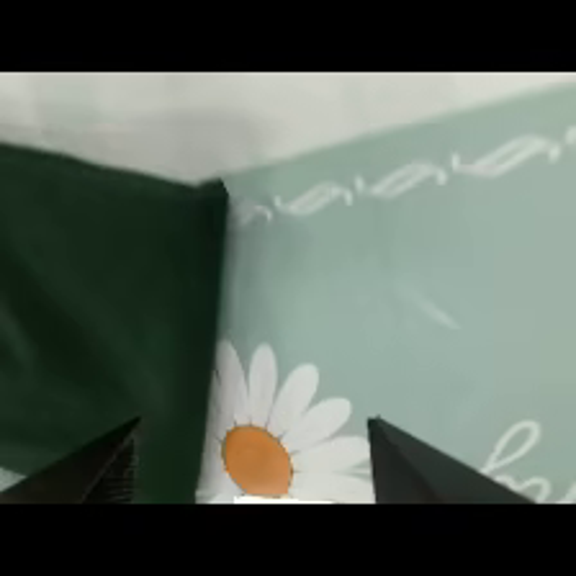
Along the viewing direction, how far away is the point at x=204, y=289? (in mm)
279 millimetres

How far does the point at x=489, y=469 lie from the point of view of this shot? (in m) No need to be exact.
0.23 metres

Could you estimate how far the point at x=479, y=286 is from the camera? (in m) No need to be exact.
0.21 metres

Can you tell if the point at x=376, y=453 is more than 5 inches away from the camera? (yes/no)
yes

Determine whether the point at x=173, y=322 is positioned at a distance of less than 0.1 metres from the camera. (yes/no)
no

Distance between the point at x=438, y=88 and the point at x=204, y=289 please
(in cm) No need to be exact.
13 centimetres

